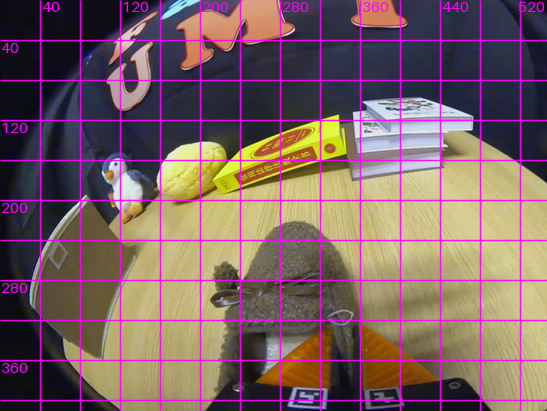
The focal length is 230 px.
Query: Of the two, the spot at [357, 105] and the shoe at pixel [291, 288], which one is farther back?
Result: spot at [357, 105]
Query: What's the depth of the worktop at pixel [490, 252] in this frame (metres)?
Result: 0.145
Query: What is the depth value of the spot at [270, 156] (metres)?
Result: 0.425
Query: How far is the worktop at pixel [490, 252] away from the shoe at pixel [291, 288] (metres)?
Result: 0.193
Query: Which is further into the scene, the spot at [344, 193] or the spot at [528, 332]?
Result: spot at [344, 193]
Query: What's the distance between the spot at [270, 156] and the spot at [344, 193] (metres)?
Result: 0.164
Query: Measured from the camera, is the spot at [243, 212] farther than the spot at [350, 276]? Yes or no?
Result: Yes
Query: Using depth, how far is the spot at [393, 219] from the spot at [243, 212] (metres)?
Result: 0.240
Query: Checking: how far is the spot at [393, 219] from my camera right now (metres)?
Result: 0.250
